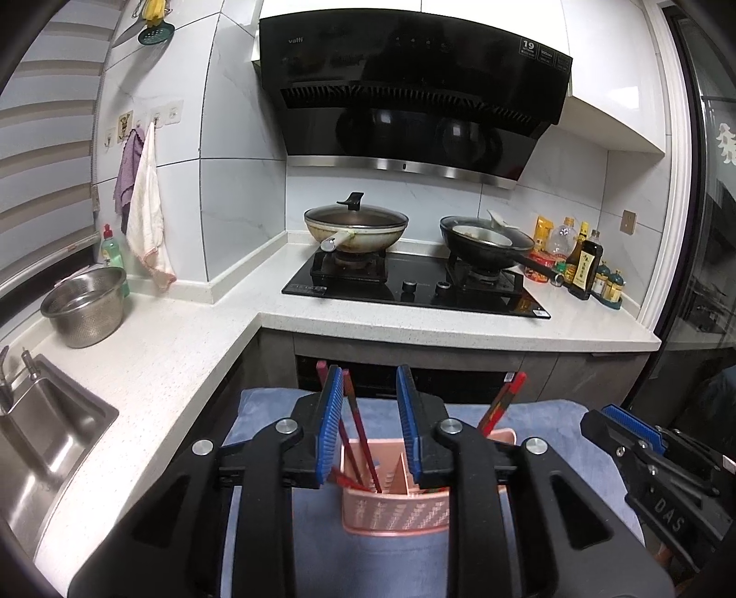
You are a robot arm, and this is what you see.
Question: Compare the depth of pixel (461, 113) and pixel (149, 301). Which is farther?
Answer: Pixel (461, 113).

Question: How far from the camera would you say pixel (597, 398) is?
Answer: Around 71.1 centimeters.

Question: Estimate the camera's range to pixel (347, 58).
Answer: Around 55.1 centimeters.

Question: whats closer to the camera pixel (269, 139) or pixel (461, 193)
Answer: Pixel (269, 139).

Question: Find the distance between pixel (378, 117) and the camera.
Answer: Around 78.9 centimeters.

Question: In the actual world, pixel (597, 398) is how far from pixel (269, 139)?
Answer: Around 146.1 centimeters.

